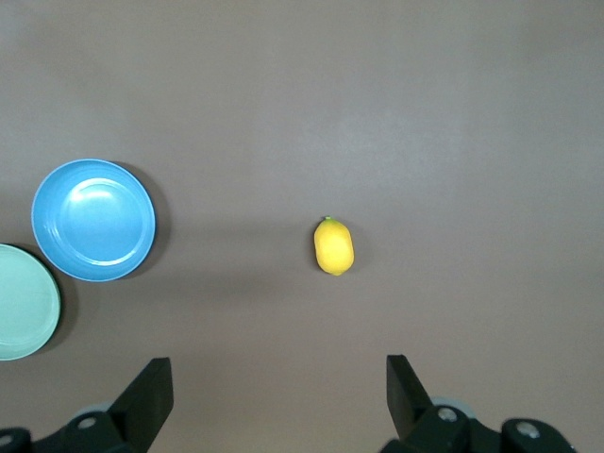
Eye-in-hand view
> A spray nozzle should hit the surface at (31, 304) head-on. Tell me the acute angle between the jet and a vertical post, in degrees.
1°
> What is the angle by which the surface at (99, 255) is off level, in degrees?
4°
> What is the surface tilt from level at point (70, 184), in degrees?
18°
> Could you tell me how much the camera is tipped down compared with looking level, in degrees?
83°
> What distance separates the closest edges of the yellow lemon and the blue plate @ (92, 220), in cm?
25.7 centimeters
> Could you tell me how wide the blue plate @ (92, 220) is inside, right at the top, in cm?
18.3 centimeters
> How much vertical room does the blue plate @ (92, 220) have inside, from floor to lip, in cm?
1.7 centimeters
